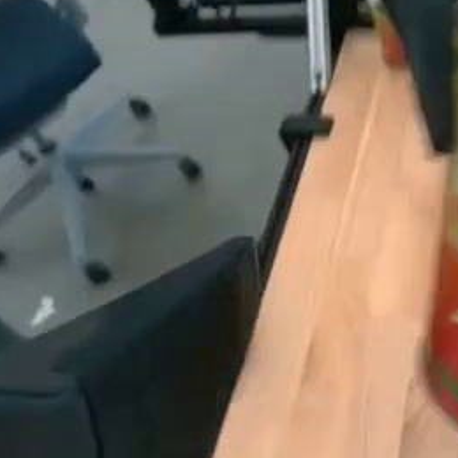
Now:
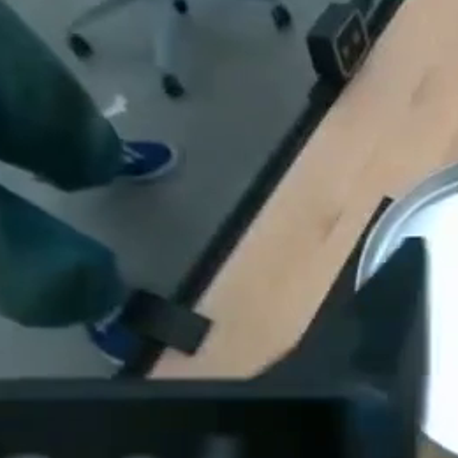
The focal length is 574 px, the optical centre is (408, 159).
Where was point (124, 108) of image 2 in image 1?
[52, 309]
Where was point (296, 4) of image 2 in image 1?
[202, 154]
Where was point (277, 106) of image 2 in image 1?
hidden
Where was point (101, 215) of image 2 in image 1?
hidden
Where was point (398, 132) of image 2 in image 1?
[298, 419]
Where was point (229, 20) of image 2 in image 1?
[139, 185]
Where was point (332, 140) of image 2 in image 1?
[236, 446]
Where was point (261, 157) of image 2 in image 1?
hidden
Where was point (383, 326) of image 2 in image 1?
on the gripper
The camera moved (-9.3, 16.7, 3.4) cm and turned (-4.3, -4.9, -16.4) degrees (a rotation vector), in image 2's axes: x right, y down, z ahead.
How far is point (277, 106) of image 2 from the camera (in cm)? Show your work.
Same point in image 1: hidden, so can't triangulate
Depth by eye: about 158.3 cm
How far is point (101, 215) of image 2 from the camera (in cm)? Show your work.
Same point in image 1: hidden, so can't triangulate
Depth by eye: about 141.4 cm
